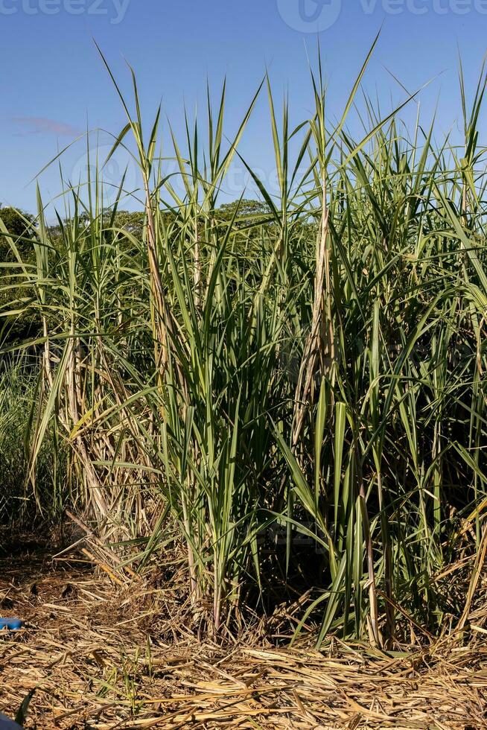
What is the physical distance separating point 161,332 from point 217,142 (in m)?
0.68

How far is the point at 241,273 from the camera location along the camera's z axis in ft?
10.3

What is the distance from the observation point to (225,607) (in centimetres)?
219

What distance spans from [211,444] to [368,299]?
2.41ft

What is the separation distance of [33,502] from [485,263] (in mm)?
2738

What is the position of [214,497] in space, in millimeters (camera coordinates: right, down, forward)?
(-84, 388, 2059)

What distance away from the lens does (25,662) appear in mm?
2229

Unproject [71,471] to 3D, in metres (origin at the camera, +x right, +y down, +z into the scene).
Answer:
(-0.80, 0.50, 3.28)

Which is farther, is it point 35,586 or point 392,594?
point 35,586

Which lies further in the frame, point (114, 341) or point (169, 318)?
point (114, 341)

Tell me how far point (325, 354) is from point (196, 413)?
422mm

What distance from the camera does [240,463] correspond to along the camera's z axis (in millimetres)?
2131

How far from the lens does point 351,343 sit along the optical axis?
7.17 feet

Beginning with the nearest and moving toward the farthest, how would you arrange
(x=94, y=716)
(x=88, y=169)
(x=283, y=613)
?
(x=94, y=716), (x=283, y=613), (x=88, y=169)

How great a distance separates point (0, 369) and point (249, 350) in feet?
12.3

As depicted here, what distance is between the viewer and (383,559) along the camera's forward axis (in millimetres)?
2143

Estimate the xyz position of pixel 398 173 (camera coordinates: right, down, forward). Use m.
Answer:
(0.56, -0.69, 2.52)

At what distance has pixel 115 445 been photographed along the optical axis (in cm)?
272

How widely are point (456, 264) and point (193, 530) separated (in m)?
1.36

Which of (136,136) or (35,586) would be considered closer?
(136,136)

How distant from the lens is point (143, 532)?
8.63 feet

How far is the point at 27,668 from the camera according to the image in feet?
7.14

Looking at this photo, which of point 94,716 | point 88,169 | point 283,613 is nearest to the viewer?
point 94,716
